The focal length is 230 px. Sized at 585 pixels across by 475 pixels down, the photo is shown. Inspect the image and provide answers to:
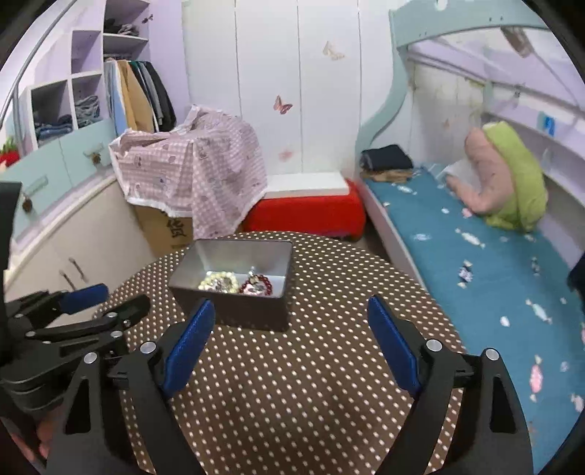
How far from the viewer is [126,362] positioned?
5.8cm

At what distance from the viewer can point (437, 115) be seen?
1.217 m

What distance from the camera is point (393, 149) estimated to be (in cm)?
128.2

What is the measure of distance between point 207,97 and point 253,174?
66.2 centimetres

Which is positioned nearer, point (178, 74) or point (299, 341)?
point (299, 341)

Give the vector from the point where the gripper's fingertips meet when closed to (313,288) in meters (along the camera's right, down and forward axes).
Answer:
(0.034, 0.028, 0.183)

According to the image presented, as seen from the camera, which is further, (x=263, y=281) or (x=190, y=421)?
(x=263, y=281)

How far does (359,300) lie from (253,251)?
0.524 feet

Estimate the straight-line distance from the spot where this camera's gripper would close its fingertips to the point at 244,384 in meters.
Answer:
0.147

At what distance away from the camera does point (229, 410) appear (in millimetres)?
181

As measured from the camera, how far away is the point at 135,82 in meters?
0.783

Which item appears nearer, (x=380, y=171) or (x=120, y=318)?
(x=120, y=318)

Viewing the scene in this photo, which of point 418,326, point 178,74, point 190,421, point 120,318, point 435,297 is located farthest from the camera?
point 178,74

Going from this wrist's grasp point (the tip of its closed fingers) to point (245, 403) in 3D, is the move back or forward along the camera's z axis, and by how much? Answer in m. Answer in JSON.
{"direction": "forward", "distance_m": 0.059}

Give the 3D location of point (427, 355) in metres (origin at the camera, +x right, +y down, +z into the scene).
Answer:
(0.051, 0.041, 0.064)

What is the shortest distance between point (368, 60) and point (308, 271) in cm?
152.1

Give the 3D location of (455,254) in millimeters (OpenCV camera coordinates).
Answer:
(676, 45, 737)

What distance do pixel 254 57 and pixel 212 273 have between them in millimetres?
1443

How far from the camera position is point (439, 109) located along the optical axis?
3.877 feet

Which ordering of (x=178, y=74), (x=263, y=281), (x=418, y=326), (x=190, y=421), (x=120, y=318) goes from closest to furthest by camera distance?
1. (x=120, y=318)
2. (x=190, y=421)
3. (x=418, y=326)
4. (x=263, y=281)
5. (x=178, y=74)

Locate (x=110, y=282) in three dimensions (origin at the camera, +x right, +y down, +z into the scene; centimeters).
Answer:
(-79.4, 17.9, 77.3)

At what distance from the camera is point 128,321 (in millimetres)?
119

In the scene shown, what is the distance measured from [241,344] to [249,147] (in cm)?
123.9

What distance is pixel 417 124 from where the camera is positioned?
1.286 meters

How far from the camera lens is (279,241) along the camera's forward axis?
29.2 cm

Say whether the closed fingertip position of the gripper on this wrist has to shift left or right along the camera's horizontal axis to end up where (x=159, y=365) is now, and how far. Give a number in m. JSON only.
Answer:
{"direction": "left", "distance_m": 0.048}

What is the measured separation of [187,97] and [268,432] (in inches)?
65.30
